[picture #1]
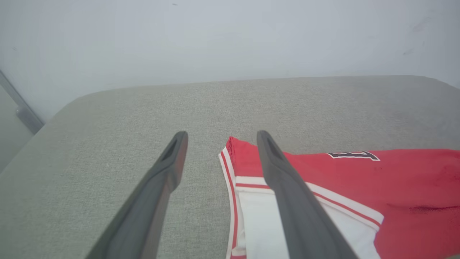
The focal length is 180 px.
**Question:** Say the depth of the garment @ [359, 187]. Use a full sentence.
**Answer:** The distance between the lens and the garment @ [359, 187] is 22.1 cm.

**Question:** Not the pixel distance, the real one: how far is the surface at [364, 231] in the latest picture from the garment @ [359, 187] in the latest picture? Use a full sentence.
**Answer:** A straight line from the surface at [364, 231] in the latest picture to the garment @ [359, 187] in the latest picture would be 5.7 cm long.

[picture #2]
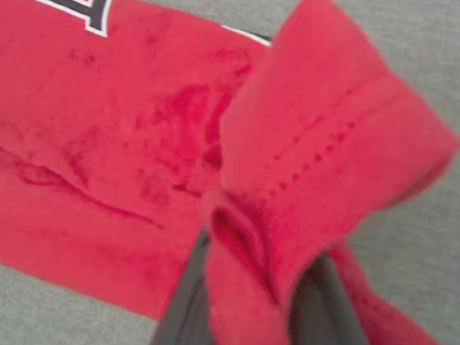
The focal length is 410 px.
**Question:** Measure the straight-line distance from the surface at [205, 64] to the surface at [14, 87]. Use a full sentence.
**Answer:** The real-world distance between the surface at [205, 64] and the surface at [14, 87] is approximately 9.5 cm.

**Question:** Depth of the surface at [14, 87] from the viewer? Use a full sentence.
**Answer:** The camera sees the surface at [14, 87] at a depth of 19.6 cm.

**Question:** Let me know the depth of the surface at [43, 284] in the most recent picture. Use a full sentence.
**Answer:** The picture puts the surface at [43, 284] in the most recent picture at a depth of 20.1 cm.

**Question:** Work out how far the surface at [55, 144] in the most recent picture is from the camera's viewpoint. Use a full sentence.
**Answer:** The scene depth at the surface at [55, 144] in the most recent picture is 18.8 cm.

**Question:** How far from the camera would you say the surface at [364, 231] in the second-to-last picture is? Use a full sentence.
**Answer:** Relative to the camera, the surface at [364, 231] in the second-to-last picture sits at a depth of 18.0 cm.

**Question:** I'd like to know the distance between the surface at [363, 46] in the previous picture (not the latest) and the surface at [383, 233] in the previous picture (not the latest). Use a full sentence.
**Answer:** The segment joining the surface at [363, 46] in the previous picture (not the latest) and the surface at [383, 233] in the previous picture (not the latest) has a length of 67.0 cm.

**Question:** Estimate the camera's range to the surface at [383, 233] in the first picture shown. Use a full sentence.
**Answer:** The range from the camera to the surface at [383, 233] in the first picture shown is 17.9 cm.

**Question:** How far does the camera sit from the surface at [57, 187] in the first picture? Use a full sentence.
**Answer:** From where the picture was taken, the surface at [57, 187] in the first picture is about 23.3 cm away.

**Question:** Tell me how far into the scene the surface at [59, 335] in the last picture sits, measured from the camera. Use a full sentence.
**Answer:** The range from the camera to the surface at [59, 335] in the last picture is 19.9 cm.

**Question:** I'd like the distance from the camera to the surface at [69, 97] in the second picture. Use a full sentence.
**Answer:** The estimated depth of the surface at [69, 97] in the second picture from the camera is 19.0 cm.

